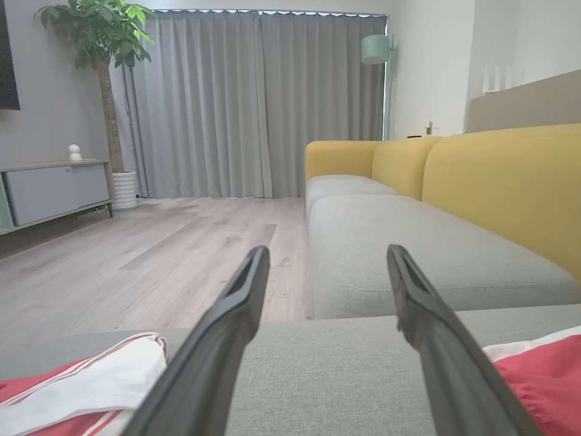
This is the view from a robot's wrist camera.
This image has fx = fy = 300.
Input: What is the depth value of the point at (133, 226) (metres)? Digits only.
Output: 2.41
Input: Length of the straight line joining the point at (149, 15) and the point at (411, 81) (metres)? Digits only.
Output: 2.88
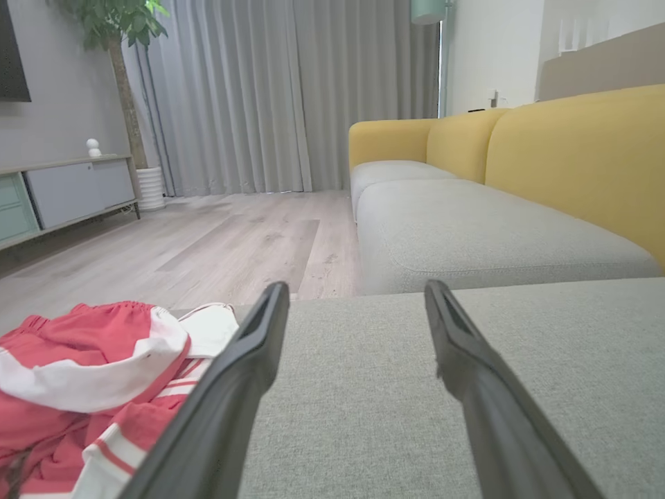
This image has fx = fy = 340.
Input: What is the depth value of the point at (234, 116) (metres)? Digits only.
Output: 3.52
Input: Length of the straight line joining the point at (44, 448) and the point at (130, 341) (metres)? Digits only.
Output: 0.08
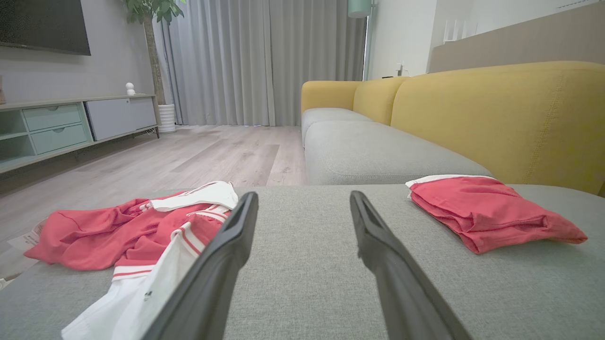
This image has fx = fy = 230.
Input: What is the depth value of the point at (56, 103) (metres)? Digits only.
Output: 1.47
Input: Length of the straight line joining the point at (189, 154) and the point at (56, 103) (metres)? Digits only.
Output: 0.92
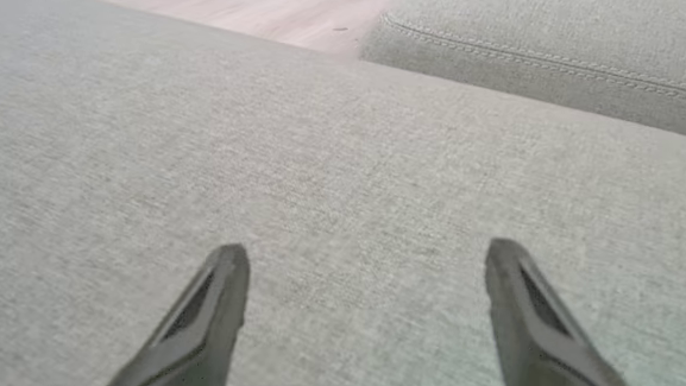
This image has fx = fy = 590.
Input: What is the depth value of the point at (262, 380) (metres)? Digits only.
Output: 0.13
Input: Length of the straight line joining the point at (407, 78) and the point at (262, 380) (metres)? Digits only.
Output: 0.21
